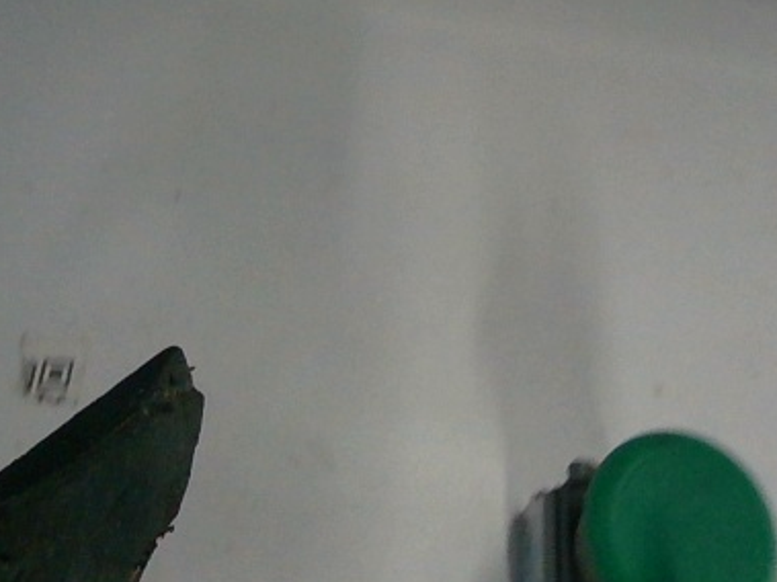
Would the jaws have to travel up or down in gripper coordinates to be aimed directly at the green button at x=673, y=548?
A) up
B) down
B)
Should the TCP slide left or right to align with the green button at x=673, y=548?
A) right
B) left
A)
